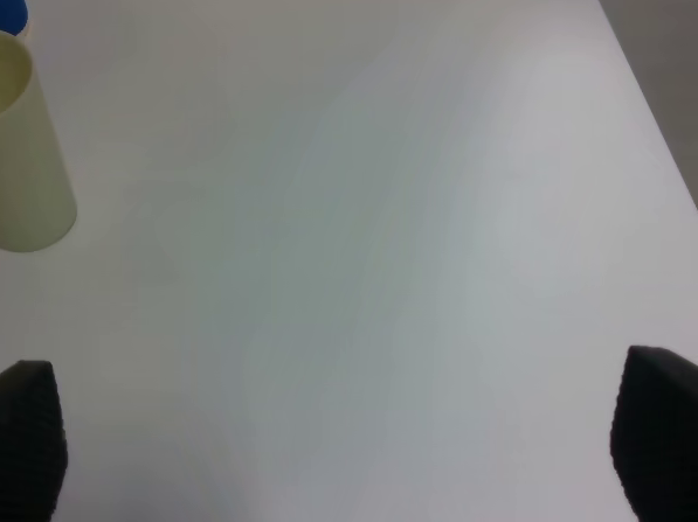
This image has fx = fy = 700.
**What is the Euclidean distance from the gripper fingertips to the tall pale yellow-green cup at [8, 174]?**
roughly 278 millimeters

